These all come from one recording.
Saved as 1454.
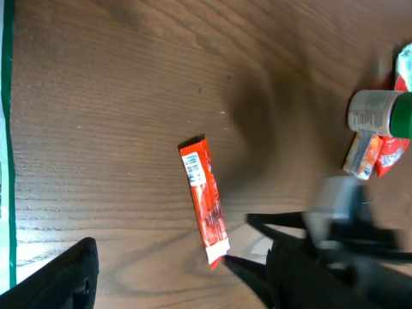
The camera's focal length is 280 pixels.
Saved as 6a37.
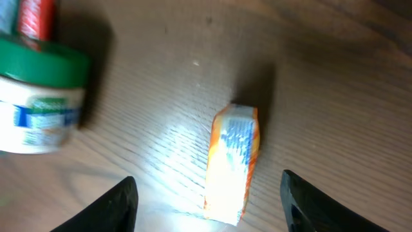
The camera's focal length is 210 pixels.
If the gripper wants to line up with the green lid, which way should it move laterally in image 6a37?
Left.
